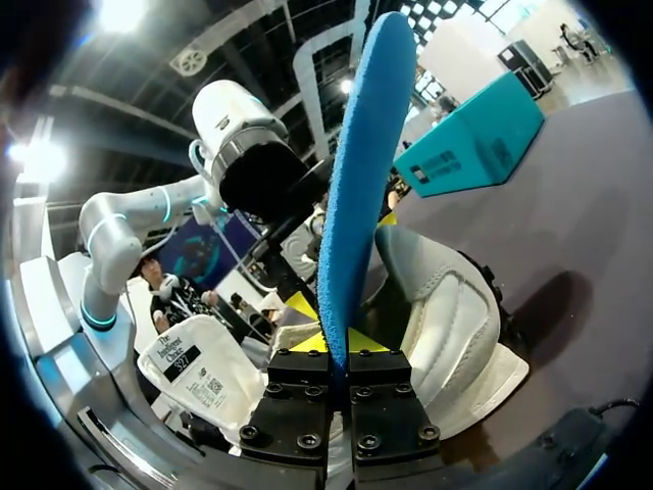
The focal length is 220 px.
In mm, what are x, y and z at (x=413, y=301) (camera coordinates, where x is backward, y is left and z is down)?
(-94, -34, 24)

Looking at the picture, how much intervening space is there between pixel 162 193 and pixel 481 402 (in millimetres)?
662

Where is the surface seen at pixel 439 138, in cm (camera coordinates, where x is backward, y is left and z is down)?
(-32.9, -18.2, -20.9)

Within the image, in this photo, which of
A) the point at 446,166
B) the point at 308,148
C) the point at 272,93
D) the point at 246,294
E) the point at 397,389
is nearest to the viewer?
the point at 397,389

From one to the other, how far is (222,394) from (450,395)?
0.145 metres

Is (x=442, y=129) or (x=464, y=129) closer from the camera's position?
(x=464, y=129)

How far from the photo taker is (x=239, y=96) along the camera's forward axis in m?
0.199

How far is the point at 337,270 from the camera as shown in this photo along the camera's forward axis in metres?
0.087

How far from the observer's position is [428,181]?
1.634ft

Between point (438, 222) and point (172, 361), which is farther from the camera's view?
point (438, 222)

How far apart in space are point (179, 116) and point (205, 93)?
5.570 metres

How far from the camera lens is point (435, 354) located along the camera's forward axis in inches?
3.11

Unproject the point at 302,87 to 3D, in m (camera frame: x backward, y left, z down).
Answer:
(-4.766, 1.095, -4.678)

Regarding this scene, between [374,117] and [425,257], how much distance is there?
0.222 feet

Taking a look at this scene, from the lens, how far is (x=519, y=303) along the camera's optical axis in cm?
12.3

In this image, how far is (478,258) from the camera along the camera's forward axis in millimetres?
212

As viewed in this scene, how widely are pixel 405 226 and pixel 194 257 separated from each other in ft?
6.015

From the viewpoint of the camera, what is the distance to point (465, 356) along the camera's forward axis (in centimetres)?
7.9

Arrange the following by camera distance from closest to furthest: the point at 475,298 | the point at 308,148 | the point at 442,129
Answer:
the point at 475,298 → the point at 442,129 → the point at 308,148

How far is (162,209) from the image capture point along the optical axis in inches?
15.74

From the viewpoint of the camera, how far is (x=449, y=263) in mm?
97

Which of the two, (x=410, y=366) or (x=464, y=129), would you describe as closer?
(x=410, y=366)

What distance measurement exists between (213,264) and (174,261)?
16.34 inches
